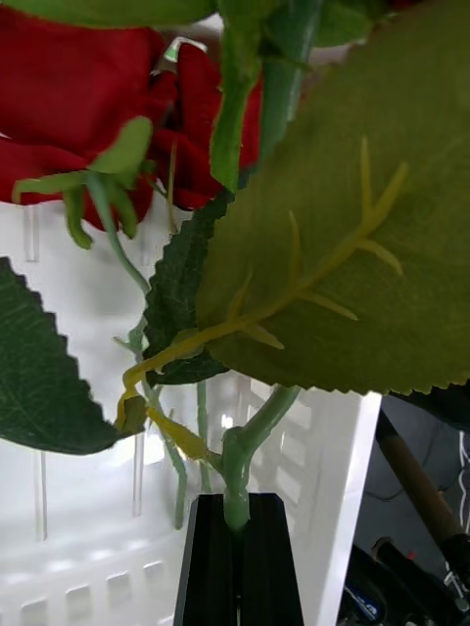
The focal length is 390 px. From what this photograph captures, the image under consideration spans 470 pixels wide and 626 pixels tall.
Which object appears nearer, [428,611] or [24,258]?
[24,258]

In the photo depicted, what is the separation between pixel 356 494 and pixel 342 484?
0.039ft

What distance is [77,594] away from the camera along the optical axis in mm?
251

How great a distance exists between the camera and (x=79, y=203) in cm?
17.8

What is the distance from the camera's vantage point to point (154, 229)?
218 millimetres

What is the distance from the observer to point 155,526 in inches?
10.89

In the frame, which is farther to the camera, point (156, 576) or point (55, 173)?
point (156, 576)

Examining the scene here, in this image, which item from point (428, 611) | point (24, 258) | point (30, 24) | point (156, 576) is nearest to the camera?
point (30, 24)

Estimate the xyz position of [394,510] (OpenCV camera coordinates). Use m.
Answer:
(0.776, 0.927, 1.802)

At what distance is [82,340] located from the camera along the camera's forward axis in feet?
0.71

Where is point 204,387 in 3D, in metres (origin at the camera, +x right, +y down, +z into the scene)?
(-0.018, 0.050, 0.264)

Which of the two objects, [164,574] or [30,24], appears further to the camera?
[164,574]

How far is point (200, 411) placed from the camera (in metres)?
0.27

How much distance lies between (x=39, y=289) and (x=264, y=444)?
6.82 inches

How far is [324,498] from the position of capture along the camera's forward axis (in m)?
0.21

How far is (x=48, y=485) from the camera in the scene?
23.2cm

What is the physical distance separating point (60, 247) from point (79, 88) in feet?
0.27

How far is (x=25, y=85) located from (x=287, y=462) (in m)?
0.23

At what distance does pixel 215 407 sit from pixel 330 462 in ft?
0.32

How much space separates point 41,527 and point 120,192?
21.1 centimetres

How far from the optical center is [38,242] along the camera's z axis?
0.637ft

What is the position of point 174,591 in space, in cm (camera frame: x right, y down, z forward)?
(-3.8, 19.0, 26.1)

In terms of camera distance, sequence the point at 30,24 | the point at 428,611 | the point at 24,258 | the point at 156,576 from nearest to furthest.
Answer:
the point at 30,24, the point at 24,258, the point at 156,576, the point at 428,611
